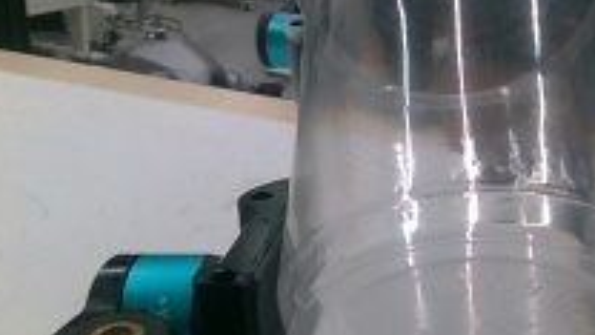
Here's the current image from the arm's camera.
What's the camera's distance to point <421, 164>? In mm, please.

76 millimetres.

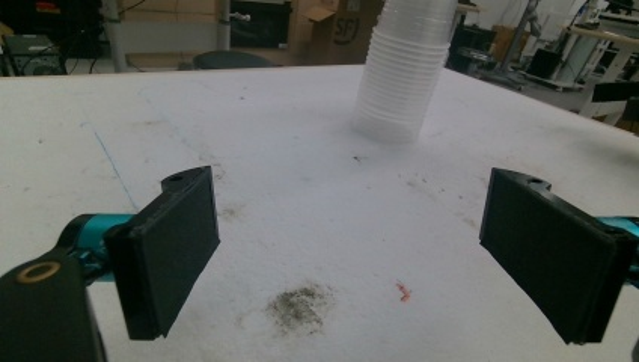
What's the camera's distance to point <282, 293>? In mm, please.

153 millimetres.

